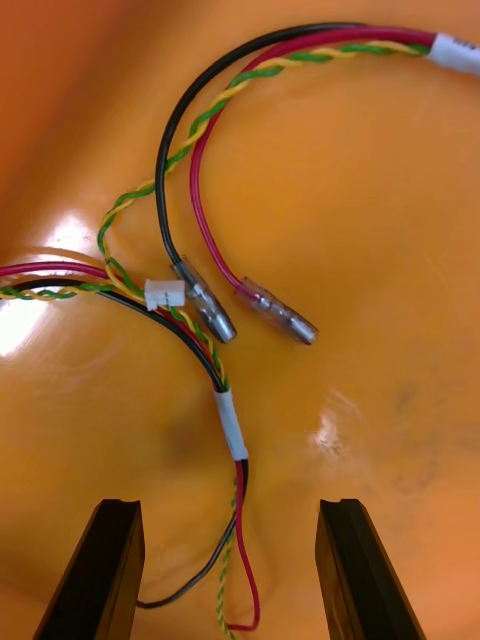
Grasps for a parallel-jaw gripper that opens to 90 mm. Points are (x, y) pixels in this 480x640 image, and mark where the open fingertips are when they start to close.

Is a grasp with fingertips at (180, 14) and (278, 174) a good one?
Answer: Yes

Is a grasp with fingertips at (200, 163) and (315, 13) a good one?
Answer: No

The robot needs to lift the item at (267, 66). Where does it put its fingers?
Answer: [[219, 4], [282, 149]]

